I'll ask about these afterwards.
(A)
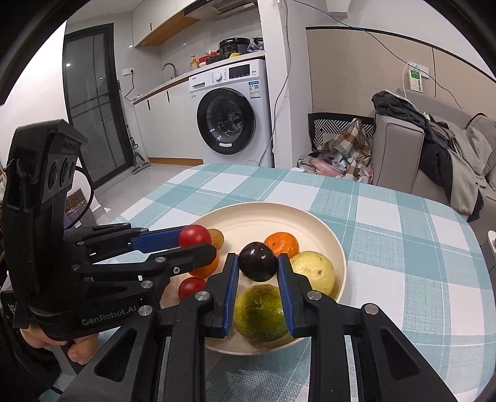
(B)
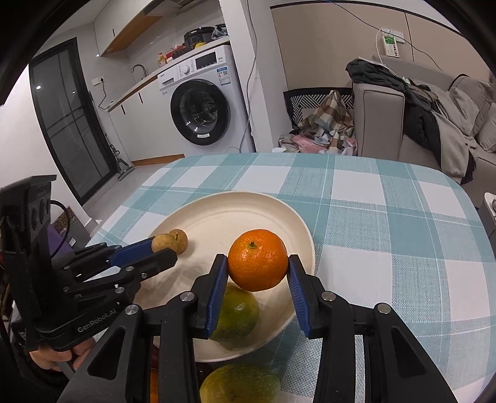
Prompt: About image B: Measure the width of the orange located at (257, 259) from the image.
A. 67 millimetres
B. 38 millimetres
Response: B. 38 millimetres

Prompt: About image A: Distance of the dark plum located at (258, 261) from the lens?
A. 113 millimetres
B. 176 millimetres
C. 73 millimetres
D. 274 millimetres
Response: A. 113 millimetres

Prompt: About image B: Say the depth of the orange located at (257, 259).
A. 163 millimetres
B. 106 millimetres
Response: B. 106 millimetres

